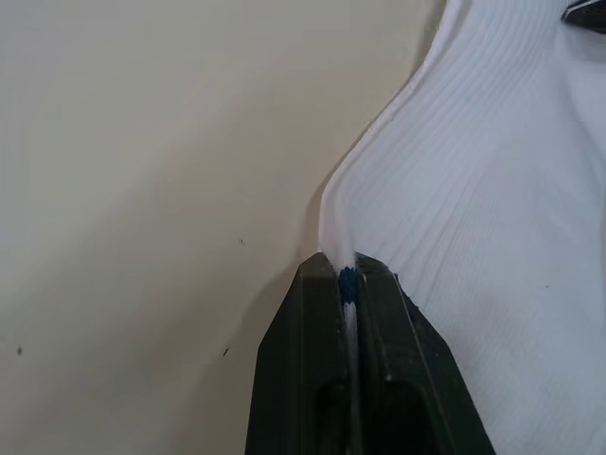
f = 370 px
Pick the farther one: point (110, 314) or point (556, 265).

Point (556, 265).

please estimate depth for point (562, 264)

About 4.4 inches.

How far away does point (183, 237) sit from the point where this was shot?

About 3.9 inches.

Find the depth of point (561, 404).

About 3.6 inches.

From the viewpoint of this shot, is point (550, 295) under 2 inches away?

Nope.

